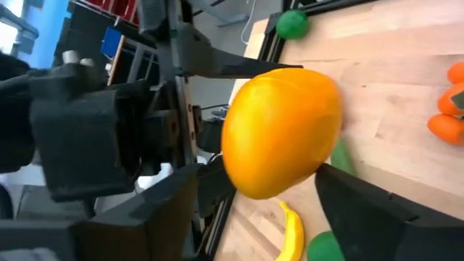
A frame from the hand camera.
Where along the depth axis is the fruit near column 283, row 123, counting from the camera? Spell it out.
Nine centimetres.

the fruit near column 283, row 123 how wide
Spell it out.
Six centimetres.

